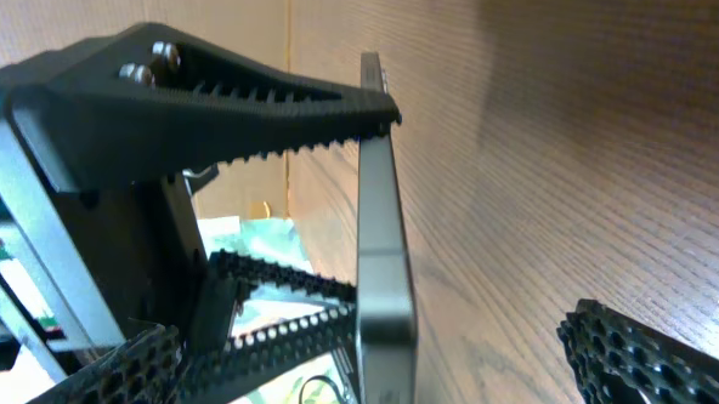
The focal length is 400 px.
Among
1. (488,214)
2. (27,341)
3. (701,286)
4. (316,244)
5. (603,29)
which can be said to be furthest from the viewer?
(316,244)

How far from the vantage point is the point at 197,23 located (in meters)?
0.612

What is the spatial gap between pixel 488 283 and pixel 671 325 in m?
0.098

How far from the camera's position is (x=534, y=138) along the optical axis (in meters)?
0.184

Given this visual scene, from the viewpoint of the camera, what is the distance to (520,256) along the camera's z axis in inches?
7.90

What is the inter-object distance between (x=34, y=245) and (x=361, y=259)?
66mm

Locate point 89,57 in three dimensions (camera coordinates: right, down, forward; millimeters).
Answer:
(-56, -30, 81)

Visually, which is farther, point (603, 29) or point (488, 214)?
point (488, 214)

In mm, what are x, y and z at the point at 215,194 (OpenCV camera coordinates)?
(-286, -14, 782)

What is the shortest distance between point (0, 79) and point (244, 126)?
0.040 metres

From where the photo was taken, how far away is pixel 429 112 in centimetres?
27.0

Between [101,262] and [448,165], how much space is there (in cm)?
20.6

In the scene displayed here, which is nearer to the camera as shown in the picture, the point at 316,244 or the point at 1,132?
the point at 1,132

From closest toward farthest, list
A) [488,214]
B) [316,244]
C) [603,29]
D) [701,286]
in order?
1. [701,286]
2. [603,29]
3. [488,214]
4. [316,244]

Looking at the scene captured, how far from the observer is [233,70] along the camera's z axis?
0.107 metres

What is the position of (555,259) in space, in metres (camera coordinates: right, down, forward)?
(0.090, 0.026, 0.180)

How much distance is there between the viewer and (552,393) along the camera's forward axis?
0.620 ft

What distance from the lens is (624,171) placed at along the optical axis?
0.475ft

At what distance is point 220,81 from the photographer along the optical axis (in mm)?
109

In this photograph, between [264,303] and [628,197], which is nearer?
[628,197]

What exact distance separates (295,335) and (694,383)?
0.109m

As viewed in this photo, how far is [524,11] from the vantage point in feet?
0.599

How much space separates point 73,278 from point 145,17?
63.7 centimetres
